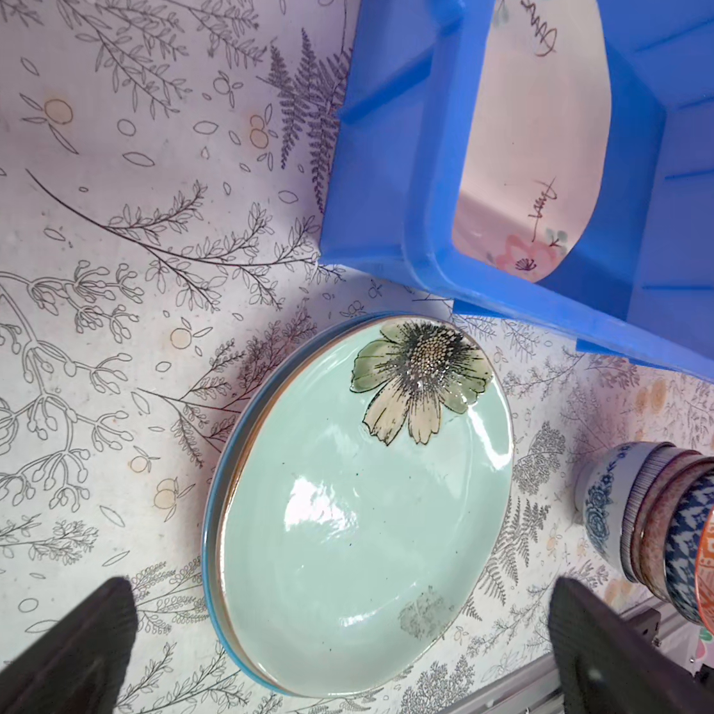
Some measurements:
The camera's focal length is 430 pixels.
Input: If this photo were rotated 360 degrees, which side would the blue plastic bin at <664, 279> be on, left or right? Format: JSON
Output: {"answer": "right"}
Input: Would the part of the blue plastic bin at <664, 279> survive a crop that discards the left half of the image? Format: JSON
Output: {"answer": "yes"}
